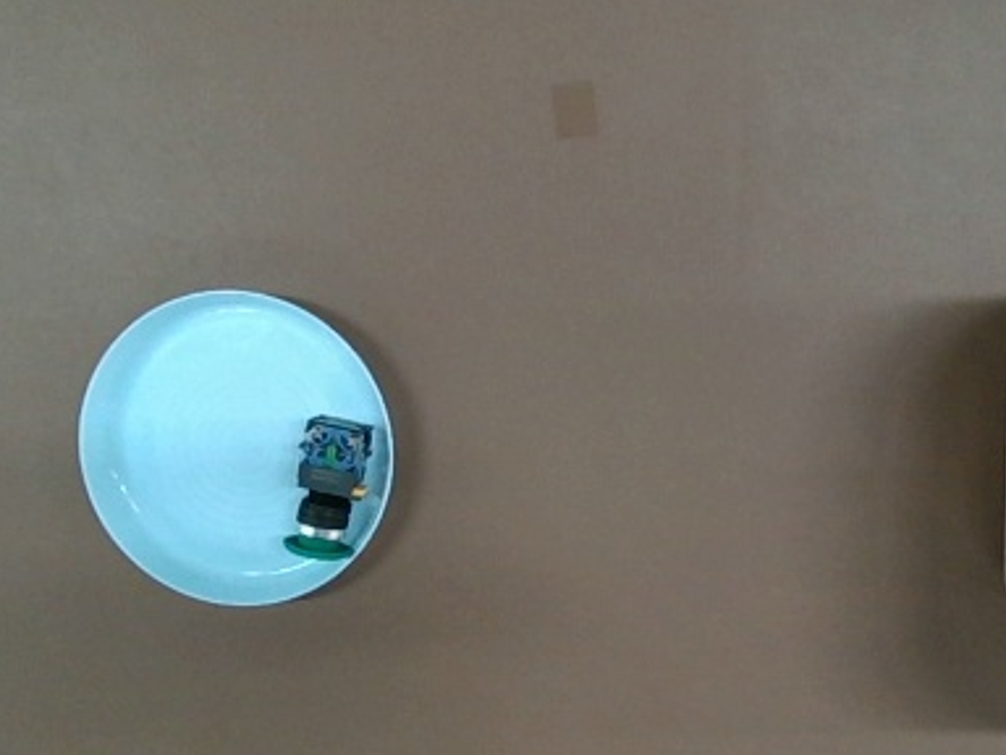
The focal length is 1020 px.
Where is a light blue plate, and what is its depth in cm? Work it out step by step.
Location: (200, 397)
Endpoints: (235, 292), (235, 604)
Span in pixels = 604 - 292 = 312 px
True span ≈ 18.4 cm
Distance from the camera = focal length * true span / span in pixels = 1020 * 18.4 / 312 = 60.2 cm
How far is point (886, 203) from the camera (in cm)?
57.0
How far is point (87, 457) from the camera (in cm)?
59.4
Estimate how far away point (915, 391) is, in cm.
58.3
